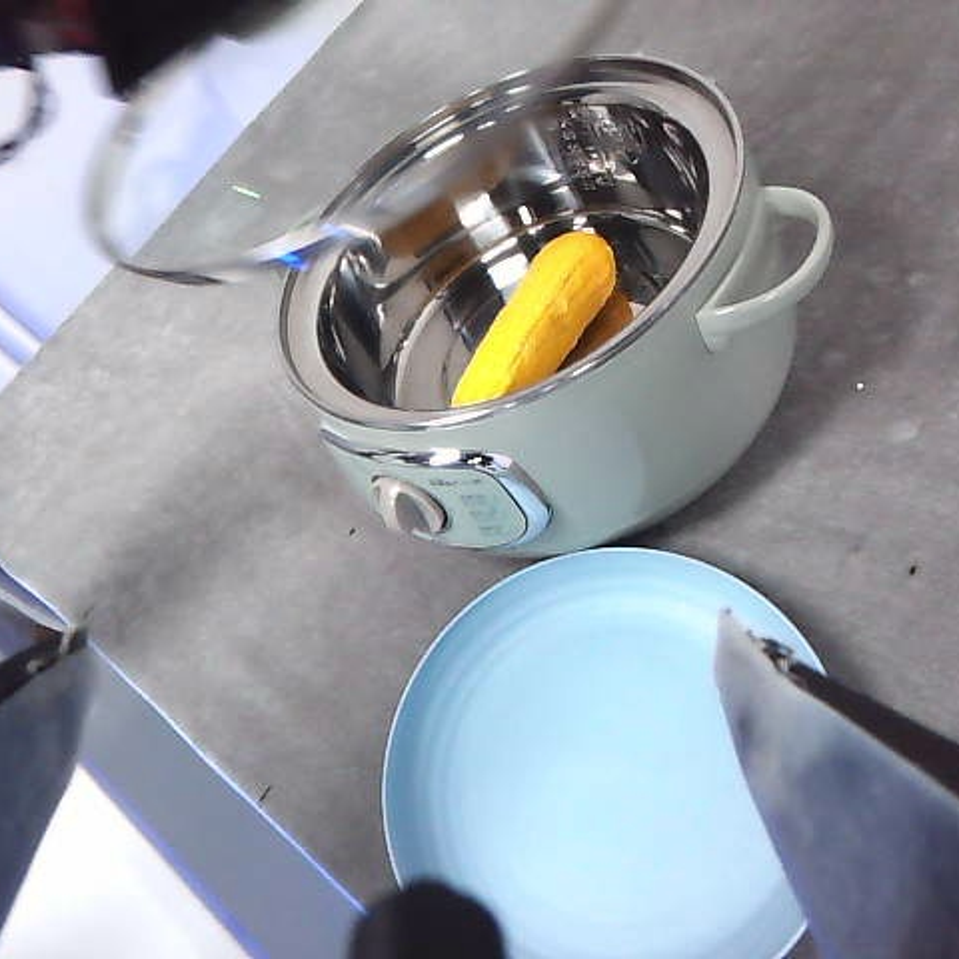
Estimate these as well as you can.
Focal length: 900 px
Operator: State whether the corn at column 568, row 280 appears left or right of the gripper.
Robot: right
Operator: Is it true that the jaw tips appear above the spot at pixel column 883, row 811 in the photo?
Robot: yes
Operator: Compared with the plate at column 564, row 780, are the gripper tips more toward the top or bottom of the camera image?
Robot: top
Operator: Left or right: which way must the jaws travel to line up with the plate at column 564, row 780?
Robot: right
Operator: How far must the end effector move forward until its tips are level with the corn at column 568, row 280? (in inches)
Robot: 14.1 in
